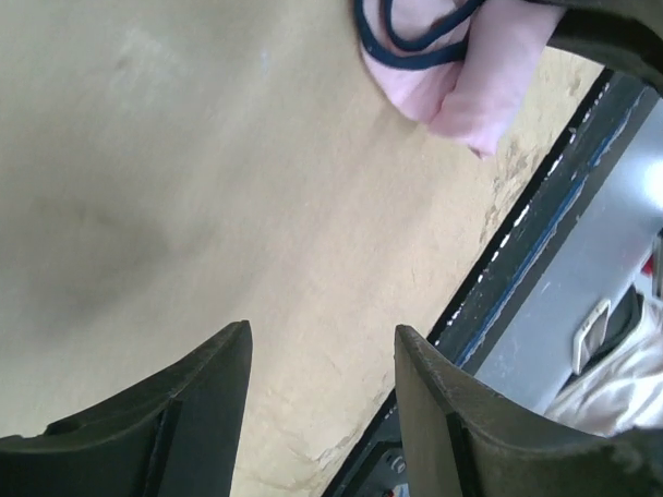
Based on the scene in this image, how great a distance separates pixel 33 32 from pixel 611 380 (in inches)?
45.99

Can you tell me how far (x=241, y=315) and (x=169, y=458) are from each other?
126 millimetres

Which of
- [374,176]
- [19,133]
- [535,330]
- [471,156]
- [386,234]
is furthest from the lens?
[535,330]

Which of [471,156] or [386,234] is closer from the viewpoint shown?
[386,234]

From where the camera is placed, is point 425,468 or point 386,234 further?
point 386,234

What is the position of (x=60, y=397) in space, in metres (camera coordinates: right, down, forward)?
(-0.093, 0.051, 0.162)

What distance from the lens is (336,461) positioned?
341mm

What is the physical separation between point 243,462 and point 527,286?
0.29 metres

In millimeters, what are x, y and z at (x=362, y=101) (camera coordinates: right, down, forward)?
(13, -60, 193)

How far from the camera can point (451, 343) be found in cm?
37.8

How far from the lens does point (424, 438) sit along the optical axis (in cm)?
9.2

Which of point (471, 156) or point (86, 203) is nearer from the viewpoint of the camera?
point (86, 203)

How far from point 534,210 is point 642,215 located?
0.35m

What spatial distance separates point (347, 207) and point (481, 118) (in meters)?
0.07

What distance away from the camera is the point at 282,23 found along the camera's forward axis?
0.504 ft

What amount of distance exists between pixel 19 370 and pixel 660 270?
3.454 ft

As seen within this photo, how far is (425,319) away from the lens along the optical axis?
0.33 metres

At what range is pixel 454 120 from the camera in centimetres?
19.6

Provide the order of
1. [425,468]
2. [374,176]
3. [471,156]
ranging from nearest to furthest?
[425,468], [374,176], [471,156]

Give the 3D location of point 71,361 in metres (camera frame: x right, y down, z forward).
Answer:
(-0.087, 0.038, 0.159)

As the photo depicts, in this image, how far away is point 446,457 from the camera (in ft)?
0.24

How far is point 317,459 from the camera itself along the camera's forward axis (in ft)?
1.04

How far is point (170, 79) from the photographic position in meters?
0.14
